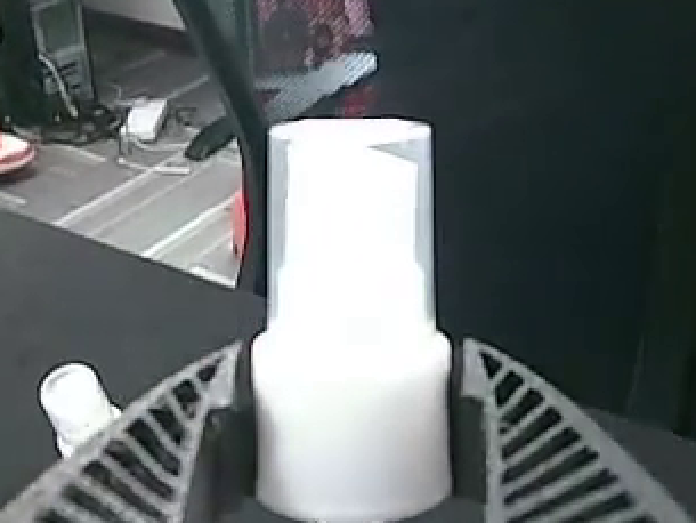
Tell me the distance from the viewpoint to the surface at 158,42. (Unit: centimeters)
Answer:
About 290.4 centimeters from the camera.
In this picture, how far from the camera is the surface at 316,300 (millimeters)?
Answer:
I'd say 124 millimeters.
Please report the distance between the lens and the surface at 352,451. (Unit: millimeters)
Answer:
Depth: 123 millimeters.
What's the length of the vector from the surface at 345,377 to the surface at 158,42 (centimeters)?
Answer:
They're about 290.3 centimeters apart.
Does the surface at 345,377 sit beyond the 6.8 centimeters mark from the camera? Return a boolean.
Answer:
True
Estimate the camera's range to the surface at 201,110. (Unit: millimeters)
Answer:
Its depth is about 2531 millimeters.
